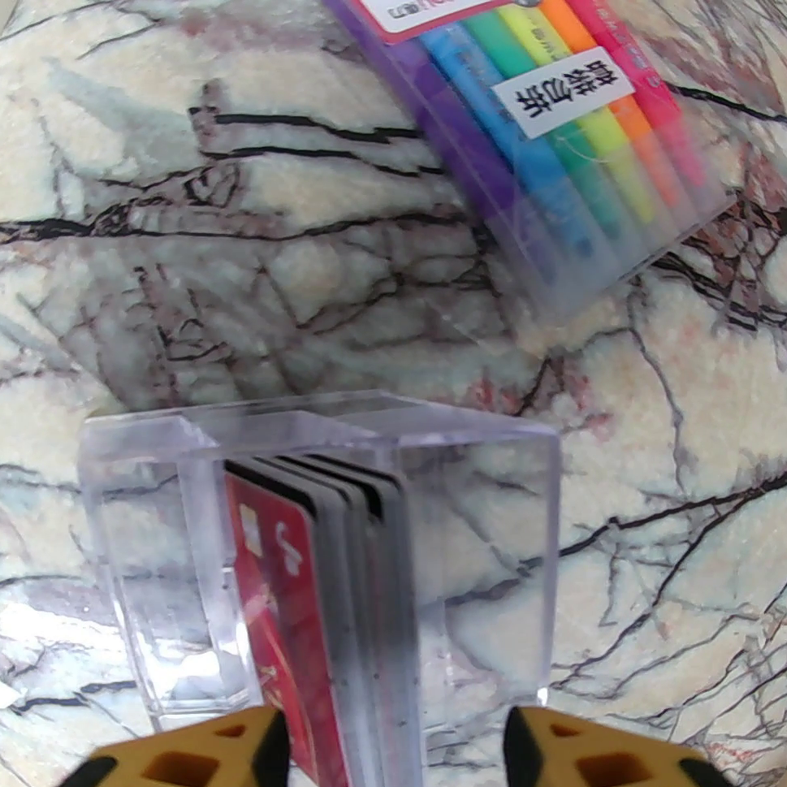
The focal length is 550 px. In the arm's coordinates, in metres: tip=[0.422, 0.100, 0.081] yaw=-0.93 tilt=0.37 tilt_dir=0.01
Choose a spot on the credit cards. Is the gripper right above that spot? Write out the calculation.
Credit cards: pixel (340, 618)
Going straight down, the gripper lands at: (408, 674)
Offset right in the picture ≈ -0.011 m
Offset up in the picture ≈ 0.015 m
Picture right, in the arm's axes = (cos(yaw), sin(yaw)) = (cos(-0.93), sin(-0.93)) = (0.598, -0.802)
Picture up, in the arm's axes = (-sin(yaw), cos(yaw)) = (0.802, 0.598)
Move = offset right × picture right + offset up × picture up = -0.011 × (0.598, -0.802) + 0.015 × (0.802, 0.598) = (0.005, 0.018) m
New position = tip + move = (0.422, 0.100) + (0.005, 0.018) = (0.427, 0.118) m
Length of the move = √(0.005² + 0.018²) = 0.019 m
Lined up (within 0.02 m)? 0.019 < 0.02, so yes
